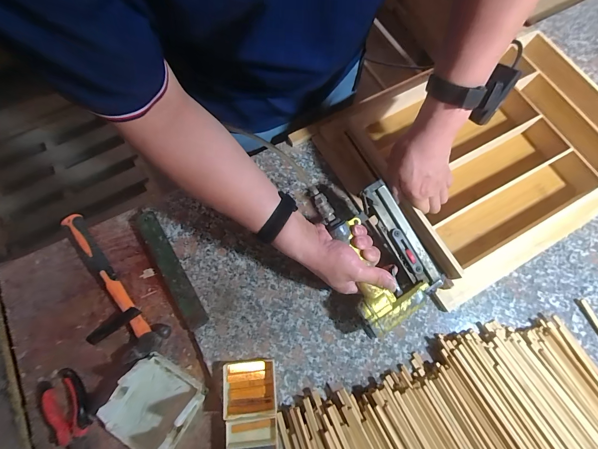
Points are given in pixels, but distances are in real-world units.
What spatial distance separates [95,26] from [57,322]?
469mm

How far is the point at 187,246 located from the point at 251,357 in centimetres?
20.9

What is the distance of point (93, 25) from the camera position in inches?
7.61

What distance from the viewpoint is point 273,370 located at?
16.45 inches

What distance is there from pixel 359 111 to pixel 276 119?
155 mm

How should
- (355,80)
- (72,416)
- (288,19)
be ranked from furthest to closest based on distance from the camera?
(355,80) → (72,416) → (288,19)

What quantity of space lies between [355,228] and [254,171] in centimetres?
16.2

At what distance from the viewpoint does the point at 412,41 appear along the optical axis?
5.137 feet

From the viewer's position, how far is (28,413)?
41.8 cm

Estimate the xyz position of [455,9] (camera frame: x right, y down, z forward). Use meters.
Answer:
(0.173, -0.238, 0.309)

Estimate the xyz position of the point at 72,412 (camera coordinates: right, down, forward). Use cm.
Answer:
(-33.2, 27.6, 40.9)

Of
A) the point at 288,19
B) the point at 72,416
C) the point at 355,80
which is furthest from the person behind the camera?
the point at 355,80

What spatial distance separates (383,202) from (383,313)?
16.3 cm

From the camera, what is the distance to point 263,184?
36.5 cm

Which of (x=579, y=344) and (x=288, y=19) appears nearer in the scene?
(x=288, y=19)

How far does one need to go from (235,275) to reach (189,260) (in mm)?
83

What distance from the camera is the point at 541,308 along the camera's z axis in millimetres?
458

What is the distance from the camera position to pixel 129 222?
0.501 meters

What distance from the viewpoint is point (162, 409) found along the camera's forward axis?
416 mm

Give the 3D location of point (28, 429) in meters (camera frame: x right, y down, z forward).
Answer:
(-0.406, 0.307, 0.418)

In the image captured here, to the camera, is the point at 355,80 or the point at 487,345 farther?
the point at 355,80

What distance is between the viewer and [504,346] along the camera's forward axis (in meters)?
0.421

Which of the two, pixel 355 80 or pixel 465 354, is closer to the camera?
pixel 465 354
